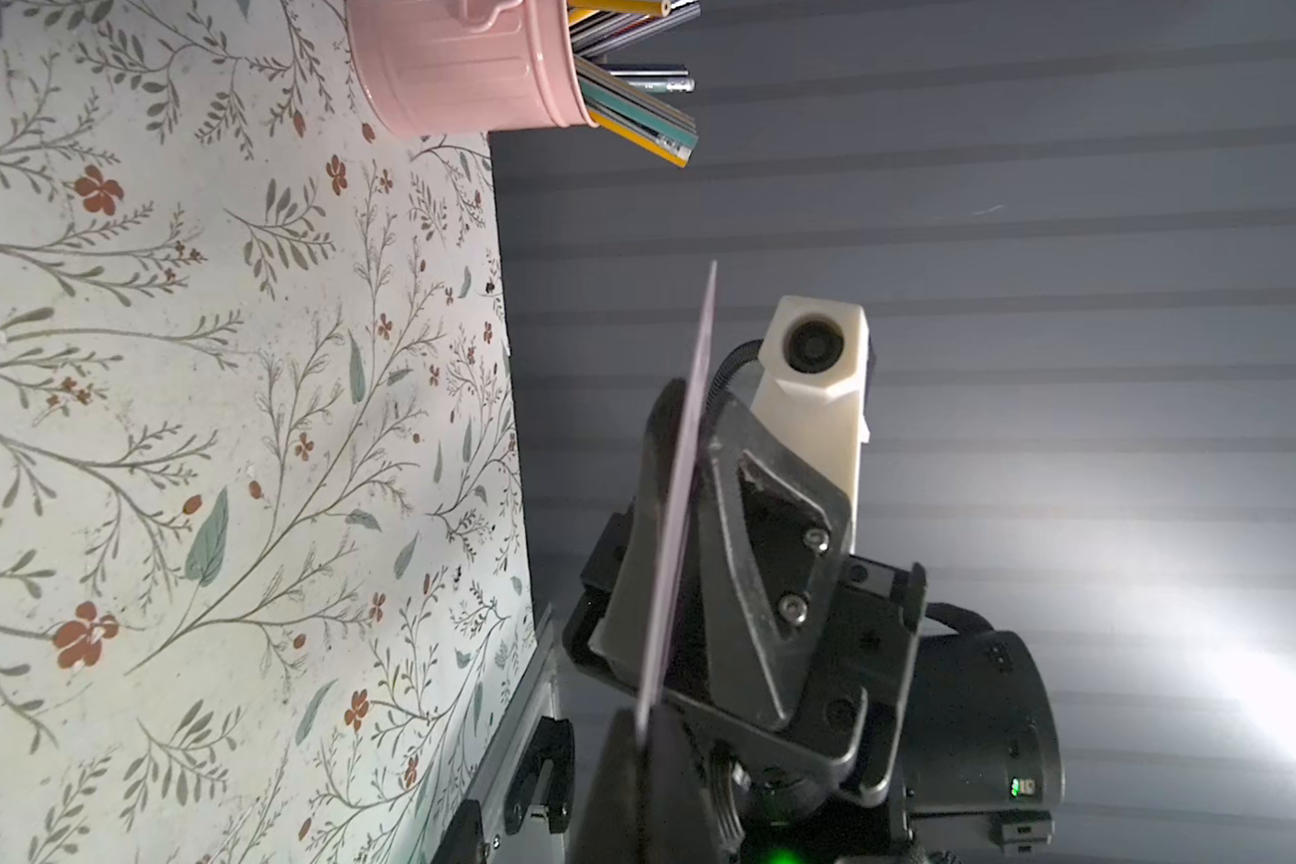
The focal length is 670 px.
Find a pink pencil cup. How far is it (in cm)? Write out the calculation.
Pixel: (454, 10)
Edges: (352, 51), (566, 24)
Size in pixels = √((566 − 352)² + (51 − 24)²) = 216 px
Physical size ≈ 11.3 cm
Depth = focal length × physical size ÷ size in pixels = 670 × 11.3 ÷ 216 = 35.1 cm
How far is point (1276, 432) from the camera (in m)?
0.539
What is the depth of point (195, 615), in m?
0.243
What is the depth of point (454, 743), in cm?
44.4
